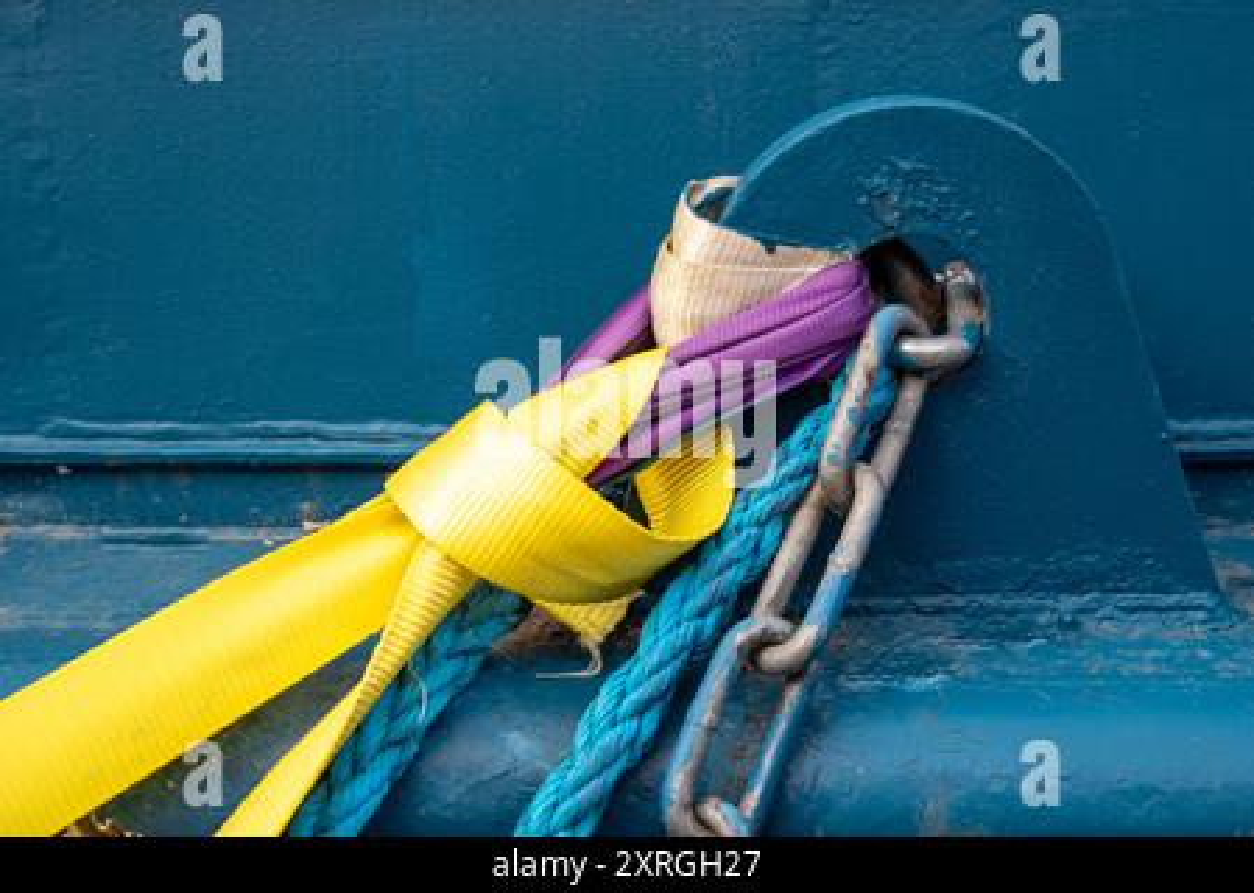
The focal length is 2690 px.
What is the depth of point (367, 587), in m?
1.356
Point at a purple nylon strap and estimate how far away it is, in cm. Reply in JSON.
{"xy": [735, 353], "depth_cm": 137.8}
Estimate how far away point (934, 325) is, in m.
1.407
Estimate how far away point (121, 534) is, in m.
1.574
